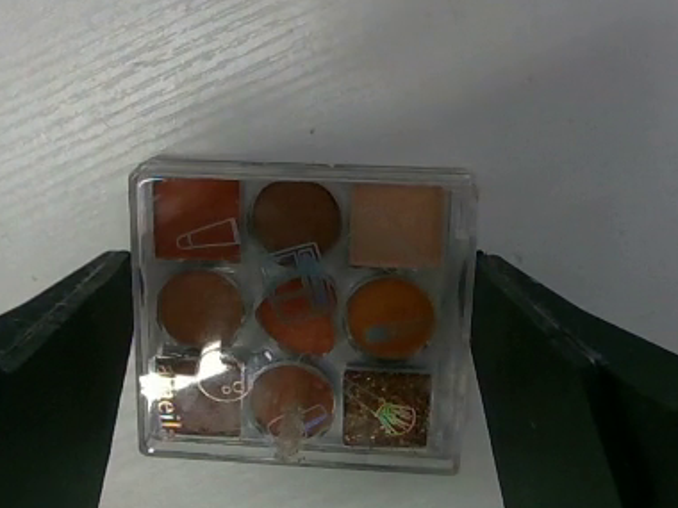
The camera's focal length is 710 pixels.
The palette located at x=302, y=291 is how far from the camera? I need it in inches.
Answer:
5.5
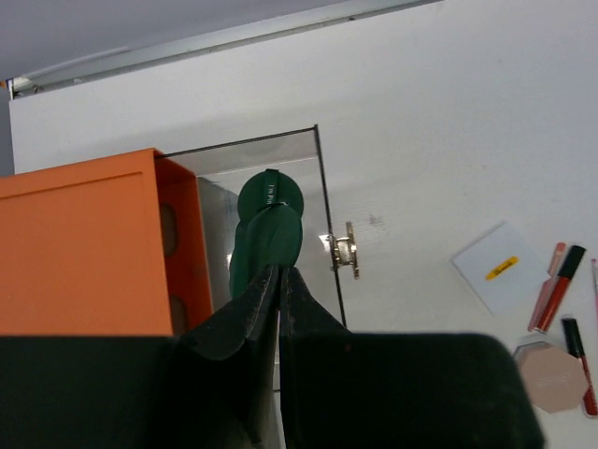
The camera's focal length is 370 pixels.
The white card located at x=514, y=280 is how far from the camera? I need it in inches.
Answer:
15.8
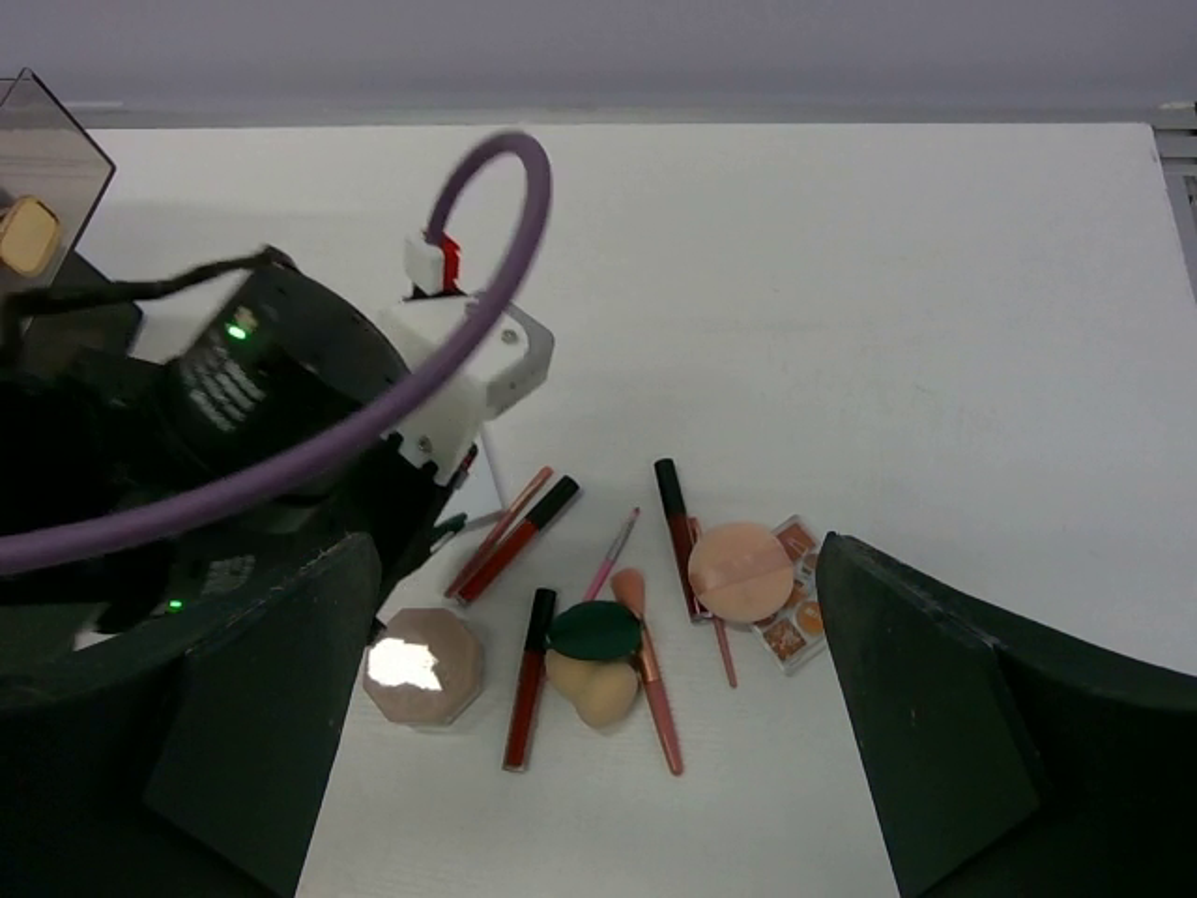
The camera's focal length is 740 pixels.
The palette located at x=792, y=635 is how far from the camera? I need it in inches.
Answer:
16.3
